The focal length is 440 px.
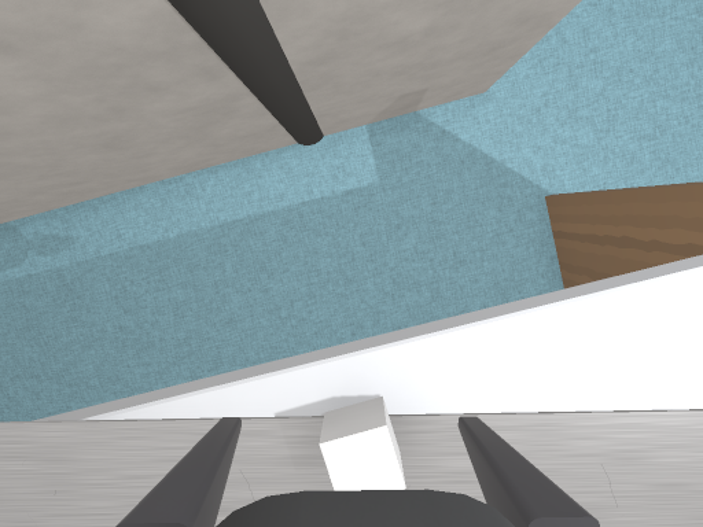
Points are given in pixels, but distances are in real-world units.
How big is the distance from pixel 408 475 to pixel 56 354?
1.082 metres

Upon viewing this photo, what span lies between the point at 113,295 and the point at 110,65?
0.778m

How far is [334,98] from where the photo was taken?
0.699 meters

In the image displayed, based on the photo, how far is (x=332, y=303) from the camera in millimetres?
1037

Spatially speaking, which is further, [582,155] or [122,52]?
[582,155]

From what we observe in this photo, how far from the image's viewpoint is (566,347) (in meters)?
0.273

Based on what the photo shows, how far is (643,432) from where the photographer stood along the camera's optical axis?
276 millimetres

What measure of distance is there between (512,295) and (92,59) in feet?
3.000

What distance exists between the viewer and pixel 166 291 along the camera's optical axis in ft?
3.416

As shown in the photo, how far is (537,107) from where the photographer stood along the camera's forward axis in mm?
977

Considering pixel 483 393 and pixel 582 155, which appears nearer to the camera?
pixel 483 393

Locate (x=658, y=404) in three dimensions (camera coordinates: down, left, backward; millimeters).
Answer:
(87, -191, -276)

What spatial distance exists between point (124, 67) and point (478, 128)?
30.18 inches

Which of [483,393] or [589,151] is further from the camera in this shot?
[589,151]

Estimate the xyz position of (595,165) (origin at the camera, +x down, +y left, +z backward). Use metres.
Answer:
(-0.219, -0.543, -0.989)

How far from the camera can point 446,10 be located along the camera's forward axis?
1.541 feet

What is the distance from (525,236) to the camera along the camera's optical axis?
1.011m
